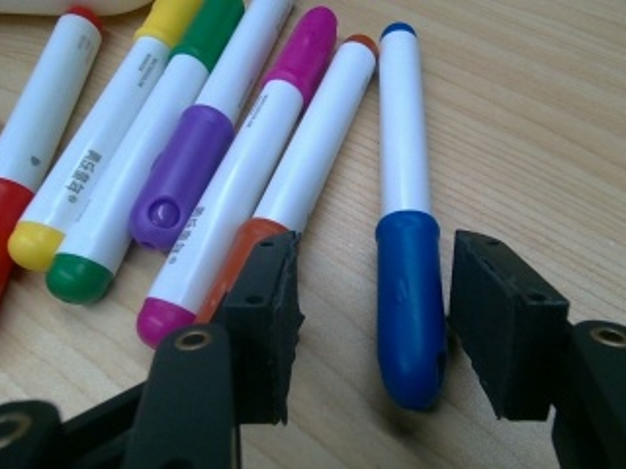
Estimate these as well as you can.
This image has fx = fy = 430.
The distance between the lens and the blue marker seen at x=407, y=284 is 8.6 centimetres.
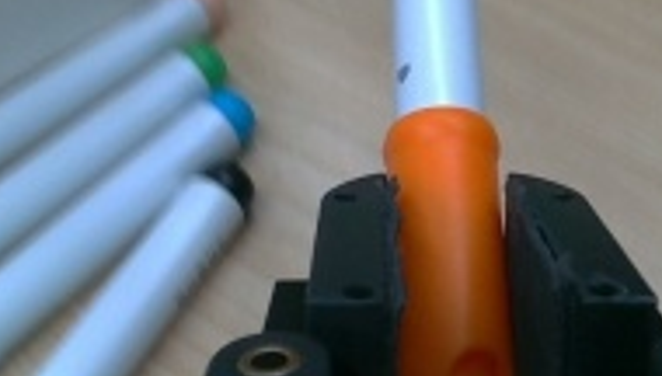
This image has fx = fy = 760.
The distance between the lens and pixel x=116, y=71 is 19.8 centimetres.
